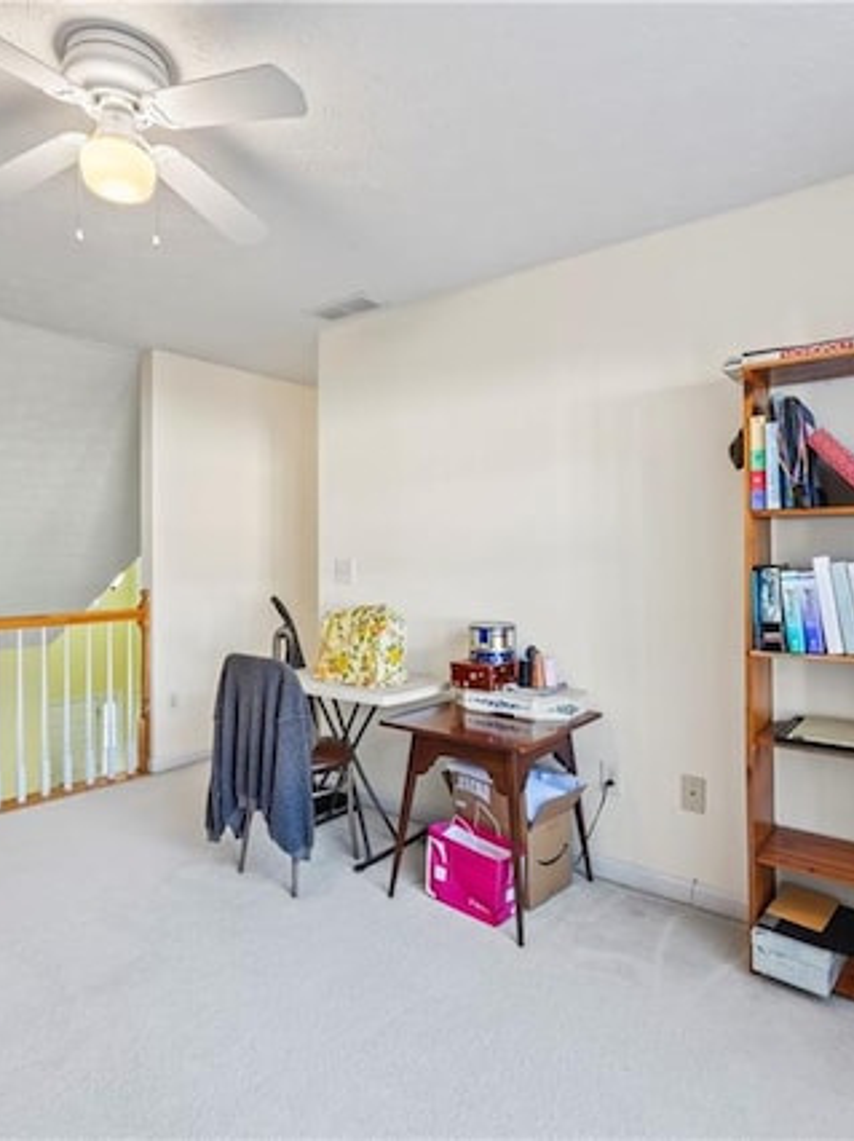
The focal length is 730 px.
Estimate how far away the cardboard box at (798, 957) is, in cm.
199.6
